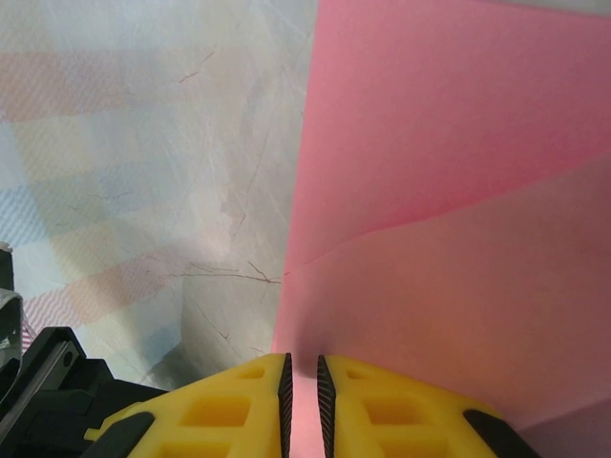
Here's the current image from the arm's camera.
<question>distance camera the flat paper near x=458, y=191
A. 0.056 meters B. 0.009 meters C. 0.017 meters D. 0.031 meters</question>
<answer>A. 0.056 meters</answer>
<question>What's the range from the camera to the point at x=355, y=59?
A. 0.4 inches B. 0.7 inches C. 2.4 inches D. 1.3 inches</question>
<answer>C. 2.4 inches</answer>
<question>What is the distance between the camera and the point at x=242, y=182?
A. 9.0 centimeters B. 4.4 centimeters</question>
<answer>A. 9.0 centimeters</answer>
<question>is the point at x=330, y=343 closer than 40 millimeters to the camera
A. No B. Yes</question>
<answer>A. No</answer>
